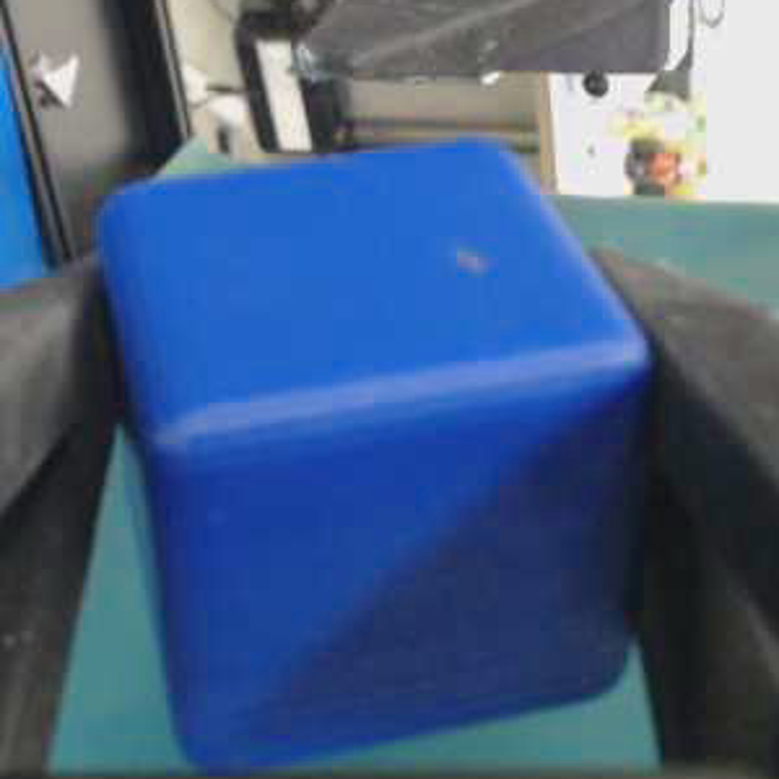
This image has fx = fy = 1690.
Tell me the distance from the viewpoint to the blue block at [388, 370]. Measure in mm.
124
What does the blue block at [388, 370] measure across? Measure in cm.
3.8
